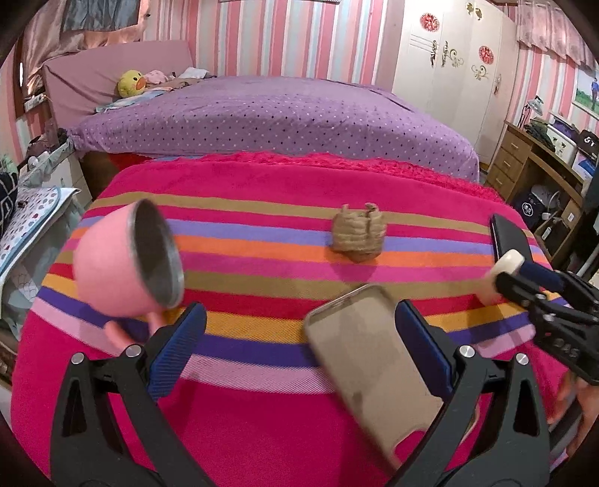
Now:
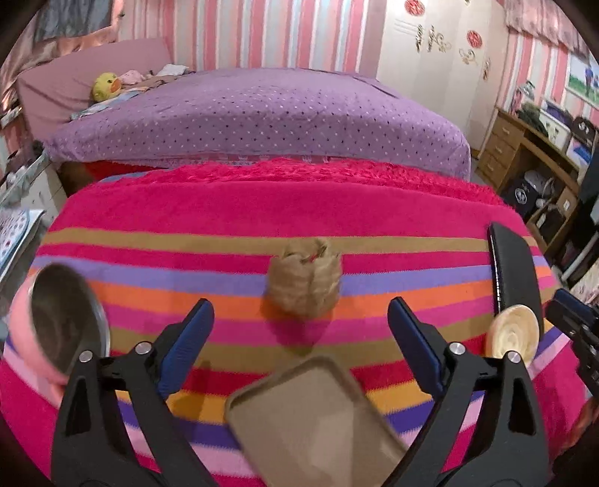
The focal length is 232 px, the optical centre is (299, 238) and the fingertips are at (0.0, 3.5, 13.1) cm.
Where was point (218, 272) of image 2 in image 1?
[286, 228]
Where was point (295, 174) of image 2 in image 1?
[338, 165]
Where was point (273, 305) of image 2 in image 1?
[334, 252]
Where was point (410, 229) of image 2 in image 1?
[429, 211]
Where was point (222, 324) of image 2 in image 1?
[295, 265]
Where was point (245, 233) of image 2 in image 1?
[305, 203]
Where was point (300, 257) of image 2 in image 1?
[358, 213]
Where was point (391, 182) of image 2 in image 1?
[412, 177]
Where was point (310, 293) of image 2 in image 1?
[368, 234]
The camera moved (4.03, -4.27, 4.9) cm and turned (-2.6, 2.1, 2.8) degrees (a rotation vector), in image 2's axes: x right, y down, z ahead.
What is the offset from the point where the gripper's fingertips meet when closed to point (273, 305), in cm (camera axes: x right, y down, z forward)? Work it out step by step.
Match in image 1: (334, 252)
Lens distortion: small
Without the rotation = (334, 252) rotated by (2.6, -2.1, -2.8) degrees = (326, 240)
Parallax in y = 240 - 305 = -65 px
Pixels from centre = 240 - 238 = 2 px
Depth = (focal length * move down - pixels from centre * move ahead) / parallax = (232 * (-4.27) - 2 * 4.9) / (-65) = (-990.64 - 9.8) / (-65) = -1000.44 / (-65) = 15.4 cm
Right of the camera ≈ -1.8 cm
Down from the camera ≈ 4.6 cm
From the fingertips = (right, down, depth) - fingertips = (-1.8, 4.6, 15.4) - (0.0, 3.5, 13.1) = (-1.8, 1.1, 2.3) cm
Would the fingertips close on that exact spot? no
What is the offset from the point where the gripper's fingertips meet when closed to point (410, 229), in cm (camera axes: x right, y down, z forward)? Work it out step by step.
Match in image 1: (429, 211)
Lens distortion: too large to triangulate
Estimated depth ≈ 20.3 cm
Right of the camera ≈ 10.6 cm
Down from the camera ≈ -0.9 cm
From the fingertips = (right, down, depth) - fingertips = (10.6, -0.9, 20.3) - (0.0, 3.5, 13.1) = (10.6, -4.4, 7.2) cm
Would the fingertips close on that exact spot? no
